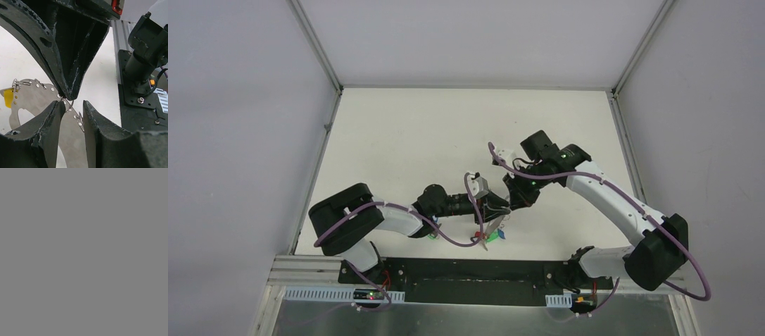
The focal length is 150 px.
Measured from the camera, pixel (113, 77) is thirty-eight centimetres away.
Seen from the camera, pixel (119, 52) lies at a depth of forty-four centimetres.
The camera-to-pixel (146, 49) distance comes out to thirty centimetres.
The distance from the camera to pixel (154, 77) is forty-one centimetres.
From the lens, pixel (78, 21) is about twelve centimetres away.
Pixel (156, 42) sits twenty-nine centimetres from the camera.
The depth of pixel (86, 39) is twelve centimetres.
